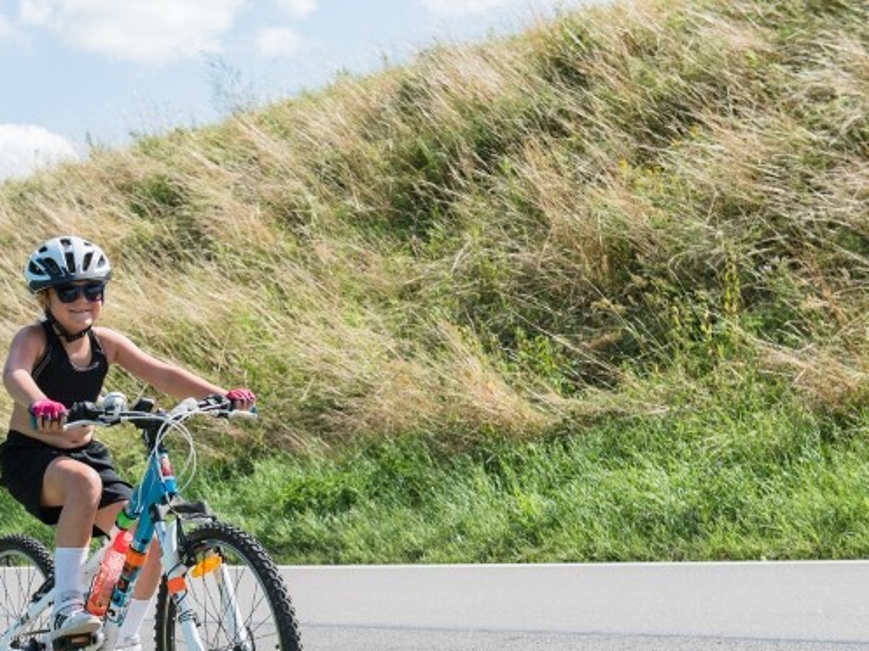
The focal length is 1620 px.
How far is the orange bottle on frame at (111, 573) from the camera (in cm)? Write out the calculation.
Endpoints: (122, 530), (93, 615)
Real size ~ 33.4 cm
Size in pixels = sqrt((122 - 93)**2 + (615 - 530)**2) = 90 px
Distance = focal length * real size / size in pixels = 1620 * 33.4 / 90 = 601.2 cm
